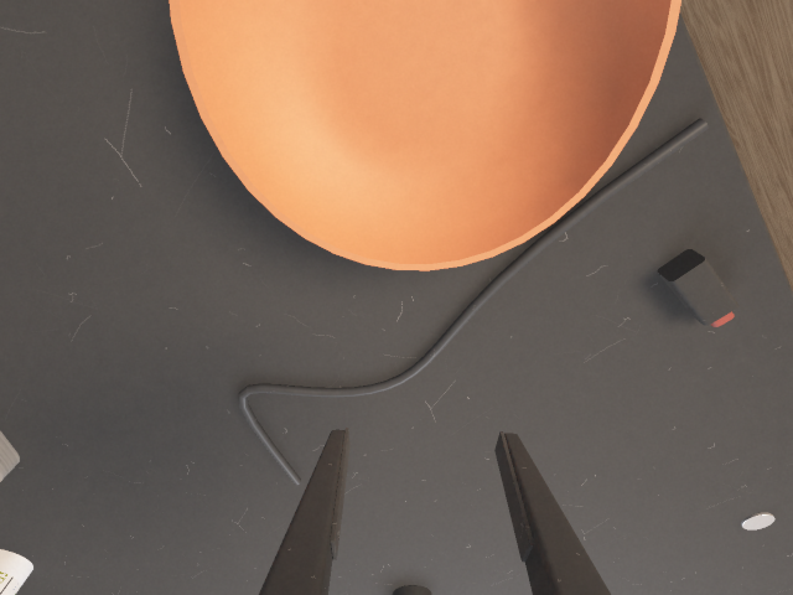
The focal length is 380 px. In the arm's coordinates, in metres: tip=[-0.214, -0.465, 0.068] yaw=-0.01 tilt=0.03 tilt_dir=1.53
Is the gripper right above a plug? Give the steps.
Plug: pixel (699, 288)
Where the gripper would land: (411, 265)
Gap right in the image ≈ 0.142 m
Gap up in the image ≈ -0.002 m
Image right, in the arm's axes = (cos(yaw), sin(yaw)) = (cos(-0.01), sin(-0.01)) = (1.000, -0.010)
Image up, in the arm's axes = (-sin(yaw), cos(yaw)) = (0.010, 1.000)
Move = gap right * image right + gap up * image up = 0.142 * (1.000, -0.010) + (-0.002) * (0.010, 1.000) = (0.142, -0.003) m
Goal = tip + move = (-0.214, -0.465) + (0.142, -0.003) = (-0.072, -0.468) m
Distance to move = sqrt(0.142^2 + (-0.003)^2) = 0.142 m
Lined up (within 0.02 m)? 0.142 >= 0.02, so no
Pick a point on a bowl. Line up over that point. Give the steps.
Bowl: pixel (421, 113)
Where the gripper would land: (411, 265)
Gap right in the image ≈ 0.001 m
Gap up in the image ≈ 0.071 m
Image right, in the arm's axes = (cos(yaw), sin(yaw)) = (cos(-0.01), sin(-0.01)) = (1.000, -0.010)
Image up, in the arm's axes = (-sin(yaw), cos(yaw)) = (0.010, 1.000)
Move = gap right * image right + gap up * image up = 0.001 * (1.000, -0.010) + 0.071 * (0.010, 1.000) = (0.002, 0.071) m
Goal = tip + move = (-0.214, -0.465) + (0.002, 0.071) = (-0.212, -0.394) m
Distance to move = sqrt(0.002^2 + 0.071^2) = 0.071 m
Lined up to begin with (within 0.02 m)? 0.071 >= 0.02, so no
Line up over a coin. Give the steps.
Coin: pixel (757, 521)
Where the gripper would land: (411, 265)
Gap right in the image ≈ 0.305 m
Gap up in the image ≈ -0.234 m
Image right, in the arm's axes = (cos(yaw), sin(yaw)) = (cos(-0.01), sin(-0.01)) = (1.000, -0.010)
Image up, in the arm's axes = (-sin(yaw), cos(yaw)) = (0.010, 1.000)
Move = gap right * image right + gap up * image up = 0.305 * (1.000, -0.010) + (-0.234) * (0.010, 1.000) = (0.303, -0.237) m
Goal = tip + move = (-0.214, -0.465) + (0.303, -0.237) = (0.089, -0.702) m
Distance to move = sqrt(0.303^2 + (-0.237)^2) = 0.385 m
Lined up to begin with (within 0.02 m)? 0.385 >= 0.02, so no
